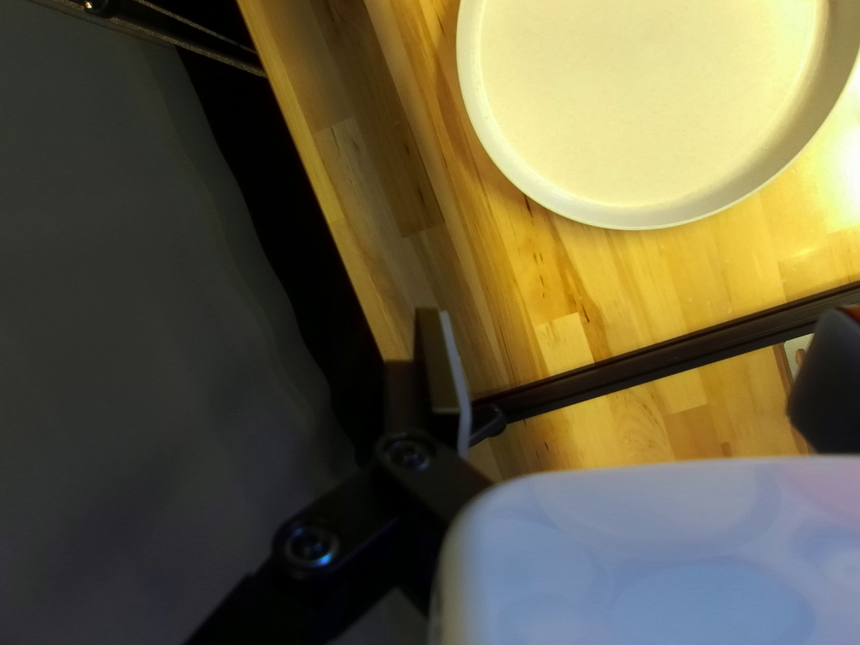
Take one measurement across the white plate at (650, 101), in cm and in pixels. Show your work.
True span ≈ 22.5 cm
Edges: (469, 114), (827, 114)
Span in pixels = 827 - 469 = 358 px
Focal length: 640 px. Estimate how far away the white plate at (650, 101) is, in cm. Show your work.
Distance = focal length * true span / span in pixels = 640 * 22.5 / 358 = 40.2 cm
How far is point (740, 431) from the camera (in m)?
0.493
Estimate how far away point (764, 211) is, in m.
0.445
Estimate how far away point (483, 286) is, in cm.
48.7
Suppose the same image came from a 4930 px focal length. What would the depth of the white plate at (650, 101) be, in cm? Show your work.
Distance = focal length * true span / span in pixels = 4930 * 22.5 / 358 = 309.8 cm
